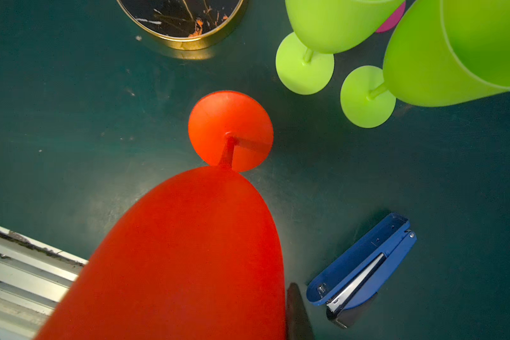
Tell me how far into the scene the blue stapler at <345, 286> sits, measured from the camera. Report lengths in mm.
262
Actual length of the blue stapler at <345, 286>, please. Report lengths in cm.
14.2
